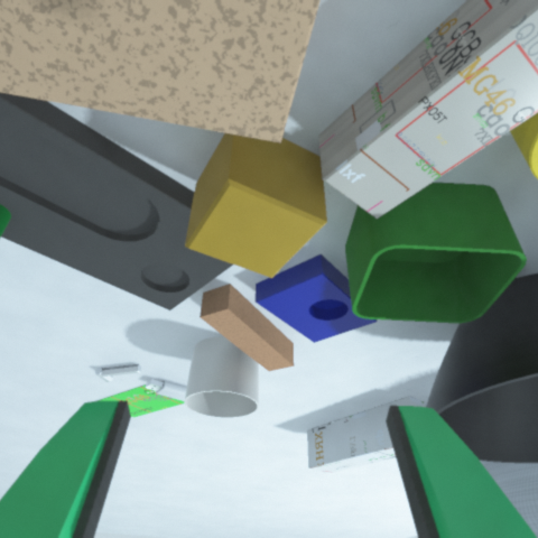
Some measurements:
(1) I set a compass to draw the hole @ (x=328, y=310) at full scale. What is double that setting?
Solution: approx. 2.4 cm
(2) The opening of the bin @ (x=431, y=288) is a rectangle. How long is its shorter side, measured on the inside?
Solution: approx. 5.5 cm
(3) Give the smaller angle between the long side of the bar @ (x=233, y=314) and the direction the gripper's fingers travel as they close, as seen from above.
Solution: approx. 59 deg
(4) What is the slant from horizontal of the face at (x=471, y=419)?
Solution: approx. 62 deg
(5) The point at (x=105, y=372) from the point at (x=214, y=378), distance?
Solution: approx. 12.4 cm
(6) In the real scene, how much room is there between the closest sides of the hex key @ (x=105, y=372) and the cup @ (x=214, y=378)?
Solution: approx. 5.5 cm
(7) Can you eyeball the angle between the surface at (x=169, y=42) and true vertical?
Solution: approx. 90 deg
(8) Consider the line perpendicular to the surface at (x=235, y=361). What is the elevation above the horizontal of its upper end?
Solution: approx. 3 deg
